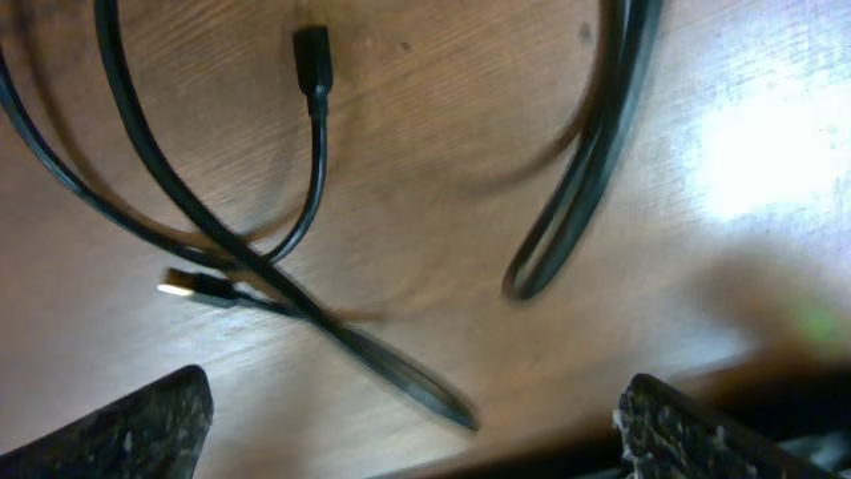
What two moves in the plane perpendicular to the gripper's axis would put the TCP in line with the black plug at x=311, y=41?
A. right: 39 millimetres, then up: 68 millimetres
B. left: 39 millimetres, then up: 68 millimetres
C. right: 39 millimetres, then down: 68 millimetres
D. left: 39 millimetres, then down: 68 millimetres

B

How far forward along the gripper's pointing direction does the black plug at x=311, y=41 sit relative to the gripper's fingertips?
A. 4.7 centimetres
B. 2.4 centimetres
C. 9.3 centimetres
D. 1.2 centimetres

C

